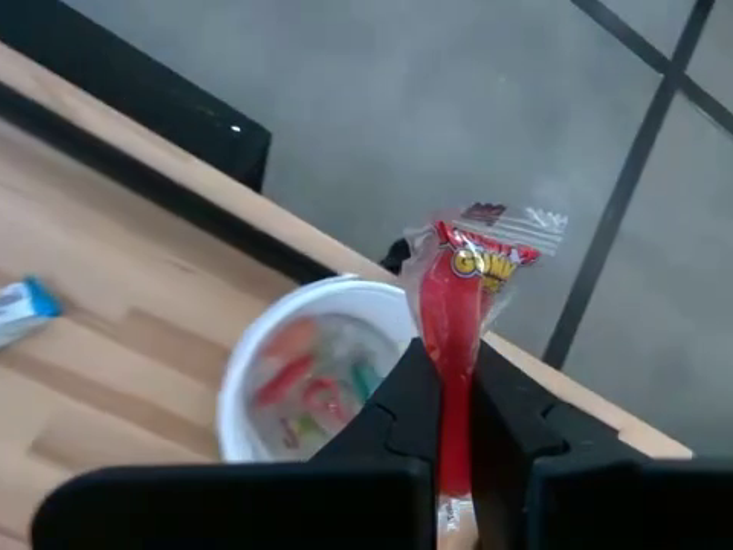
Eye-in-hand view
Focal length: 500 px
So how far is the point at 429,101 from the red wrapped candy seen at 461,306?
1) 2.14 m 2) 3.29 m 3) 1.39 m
3
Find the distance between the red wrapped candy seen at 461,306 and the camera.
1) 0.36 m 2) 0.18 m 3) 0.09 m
3
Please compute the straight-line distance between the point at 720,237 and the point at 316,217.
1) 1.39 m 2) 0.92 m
1
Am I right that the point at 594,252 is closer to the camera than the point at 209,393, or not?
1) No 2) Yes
1
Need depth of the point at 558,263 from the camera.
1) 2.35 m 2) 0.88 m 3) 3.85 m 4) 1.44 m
4
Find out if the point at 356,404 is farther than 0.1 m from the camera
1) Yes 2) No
1
